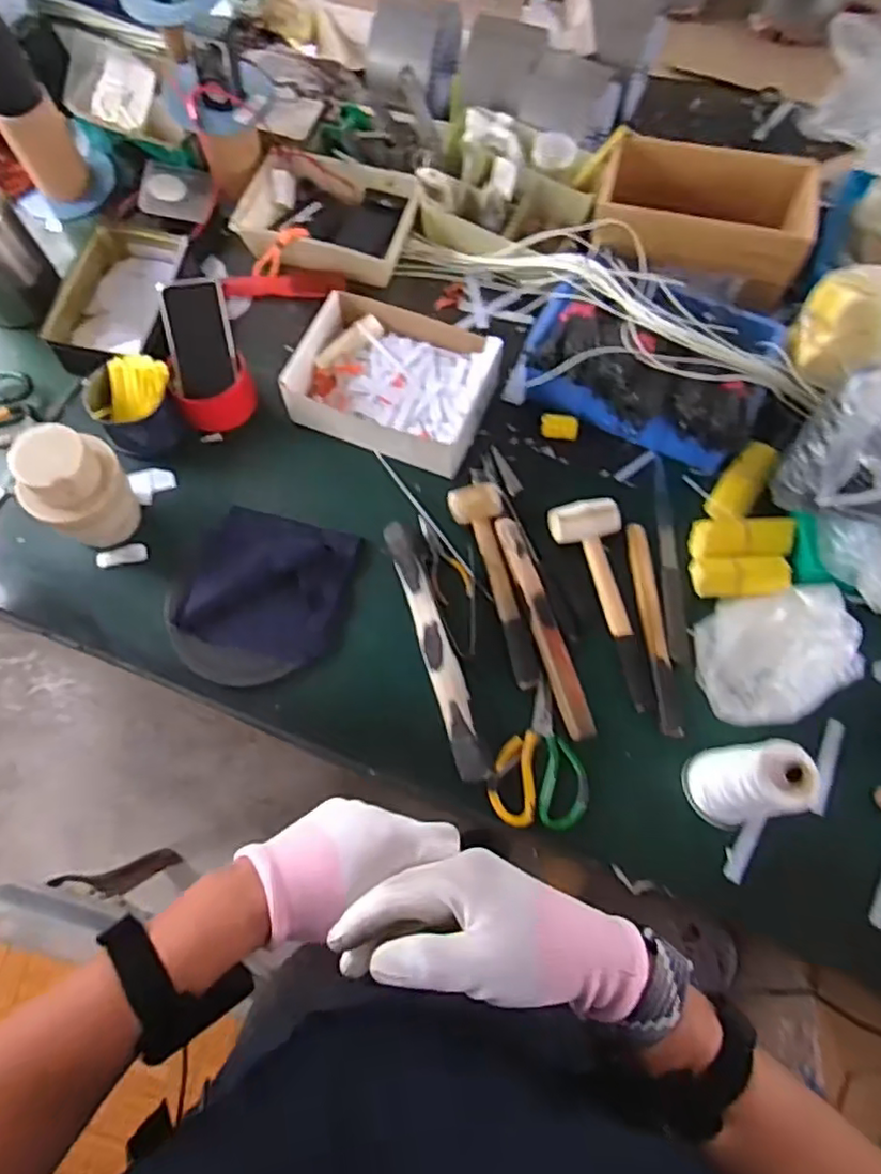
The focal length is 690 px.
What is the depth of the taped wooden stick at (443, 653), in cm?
80.2
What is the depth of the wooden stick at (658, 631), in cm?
81.7
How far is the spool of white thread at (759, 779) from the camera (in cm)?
69.0
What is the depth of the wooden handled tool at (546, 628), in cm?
81.1
